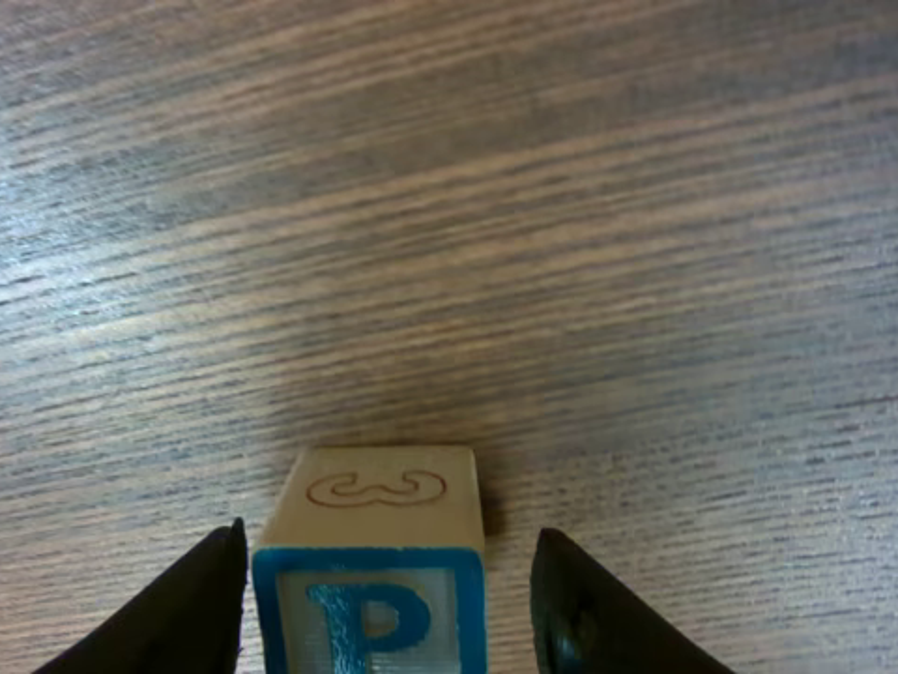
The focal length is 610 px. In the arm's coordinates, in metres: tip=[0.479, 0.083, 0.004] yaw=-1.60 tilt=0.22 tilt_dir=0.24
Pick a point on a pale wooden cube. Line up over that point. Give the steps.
Pale wooden cube: pixel (367, 553)
Going straight down, the gripper lands at: (387, 559)
Gap right in the picture ≈ -0.001 m
Gap up in the picture ≈ 0.013 m
Picture right, in the arm's axes = (cos(yaw), sin(yaw)) = (cos(-1.60), sin(-1.60)) = (-0.029, -1.000)
Picture up, in the arm's axes = (-sin(yaw), cos(yaw)) = (1.000, -0.029)
Move = gap right · picture right + gap up · picture up = -0.001 · (-0.029, -1.000) + 0.013 · (1.000, -0.029) = (0.013, 0.001) m
Target = tip + move = (0.479, 0.083) + (0.013, 0.001) = (0.492, 0.084) m
Distance to move = √(0.013² + 0.001²) = 0.013 m
Lined up to begin with (within 0.02 m)? 0.013 < 0.02, so yes
